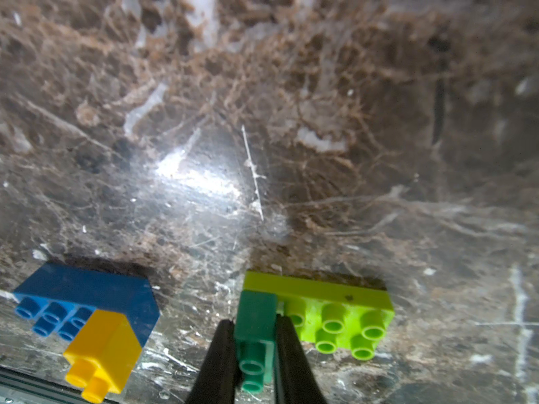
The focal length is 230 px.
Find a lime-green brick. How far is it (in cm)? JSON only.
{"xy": [342, 316], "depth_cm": 9.4}
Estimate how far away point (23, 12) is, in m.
0.066
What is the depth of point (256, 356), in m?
0.082
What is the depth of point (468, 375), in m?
0.123
